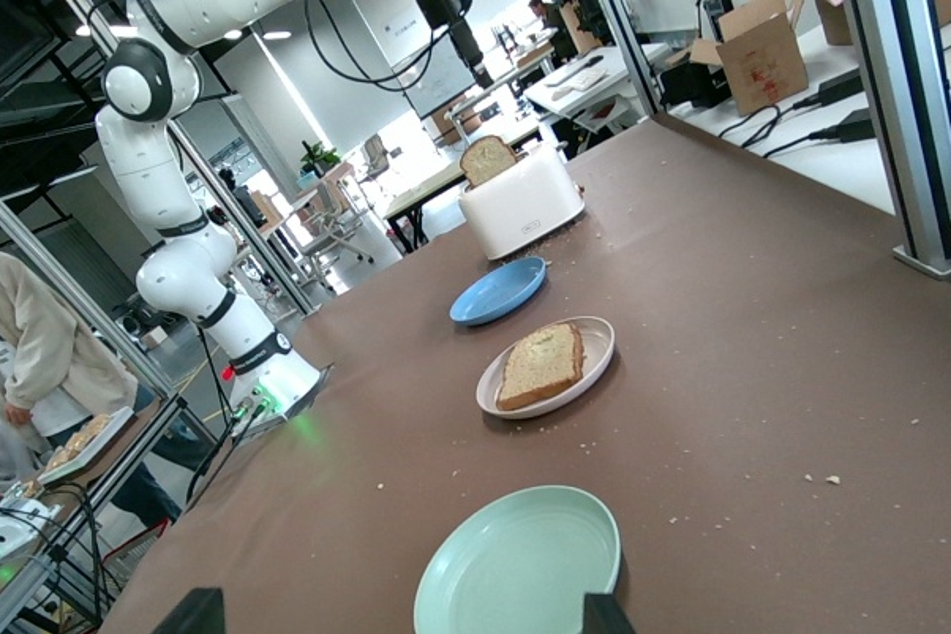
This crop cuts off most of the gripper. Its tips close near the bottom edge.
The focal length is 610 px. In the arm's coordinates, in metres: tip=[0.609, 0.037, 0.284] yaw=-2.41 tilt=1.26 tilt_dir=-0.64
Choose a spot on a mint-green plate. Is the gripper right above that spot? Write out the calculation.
Mint-green plate: pixel (517, 581)
Going straight down, the gripper lands: below the image
Error right in the image ≈ -0.084 m
Error up in the image ≈ 0.282 m
Image right, in the arm's axes = (cos(yaw), sin(yaw)) = (cos(-2.41), sin(-2.41)) = (-0.744, -0.668)
Image up, in the arm's axes = (-sin(yaw), cos(yaw)) = (0.668, -0.744)
Move = error right × image right + error up × image up = -0.084 × (-0.744, -0.668) + 0.282 × (0.668, -0.744) = (0.251, -0.154) m
New position = tip + move = (0.609, 0.037) + (0.251, -0.154) = (0.860, -0.117) m
Length of the move = √(0.251² + (-0.154)²) = 0.294 m
Lined up (within 0.02 m)? 0.294 ≥ 0.02, so no
